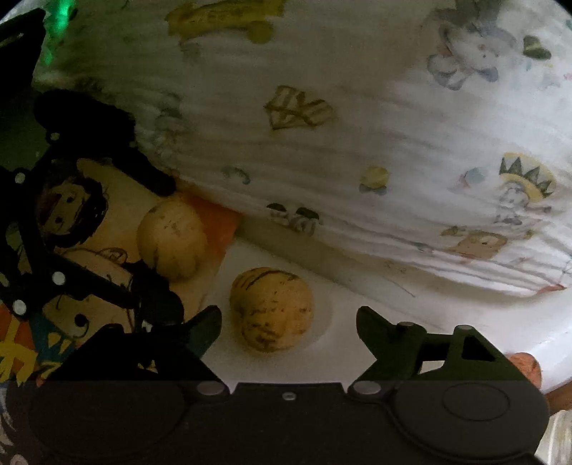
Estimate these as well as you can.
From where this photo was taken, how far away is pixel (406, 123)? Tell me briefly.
Estimated at 4.4 in.
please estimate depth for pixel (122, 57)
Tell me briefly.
4.1 in from the camera.
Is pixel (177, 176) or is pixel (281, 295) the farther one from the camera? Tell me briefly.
I think pixel (177, 176).
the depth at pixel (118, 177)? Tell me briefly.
8.1 in from the camera.
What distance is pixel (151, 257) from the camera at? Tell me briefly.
The depth is 6.0 in.
